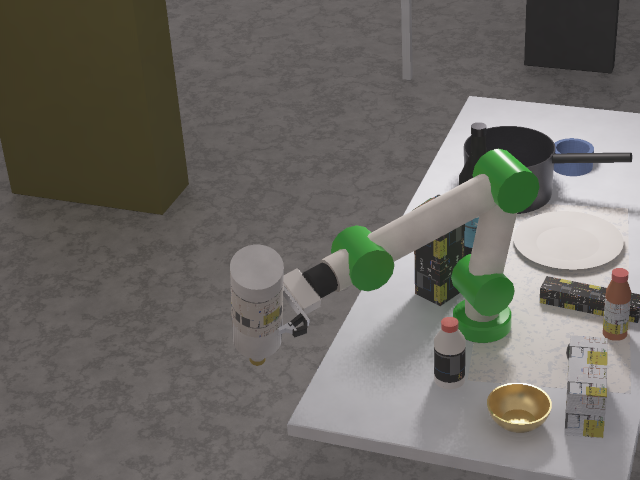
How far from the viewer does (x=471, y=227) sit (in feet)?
8.316

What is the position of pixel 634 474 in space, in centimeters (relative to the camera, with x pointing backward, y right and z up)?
(-303.5, 76.0, -56.7)

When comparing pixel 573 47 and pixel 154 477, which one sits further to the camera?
pixel 573 47

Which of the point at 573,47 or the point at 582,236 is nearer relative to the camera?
the point at 582,236

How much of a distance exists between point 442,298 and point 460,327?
0.371 ft

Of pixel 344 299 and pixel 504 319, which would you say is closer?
pixel 504 319

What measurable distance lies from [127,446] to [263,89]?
6.856 ft

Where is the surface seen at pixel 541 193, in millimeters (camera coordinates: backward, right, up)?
(-2735, 482, 101)

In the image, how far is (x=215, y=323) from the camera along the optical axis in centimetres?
365.2

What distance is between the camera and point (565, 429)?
2123 millimetres

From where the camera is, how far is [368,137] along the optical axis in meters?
4.573

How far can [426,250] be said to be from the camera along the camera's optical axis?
2422 mm

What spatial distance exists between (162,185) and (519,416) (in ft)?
7.256

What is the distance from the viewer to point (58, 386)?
135.59 inches

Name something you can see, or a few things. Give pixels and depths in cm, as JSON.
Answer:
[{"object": "box", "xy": [581, 297], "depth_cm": 240.7}]

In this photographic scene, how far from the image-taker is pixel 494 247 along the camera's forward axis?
2.275 m

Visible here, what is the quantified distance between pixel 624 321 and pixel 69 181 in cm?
240.8

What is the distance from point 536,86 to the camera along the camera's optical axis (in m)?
4.851
